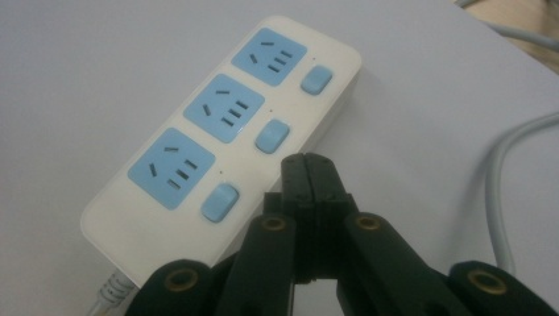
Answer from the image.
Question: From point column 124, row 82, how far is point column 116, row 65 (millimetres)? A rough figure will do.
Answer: 16 mm.

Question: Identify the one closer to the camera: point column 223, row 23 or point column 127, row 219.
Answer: Point column 127, row 219.

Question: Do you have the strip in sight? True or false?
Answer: True.

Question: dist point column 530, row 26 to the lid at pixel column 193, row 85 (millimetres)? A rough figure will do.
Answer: Lid not visible.

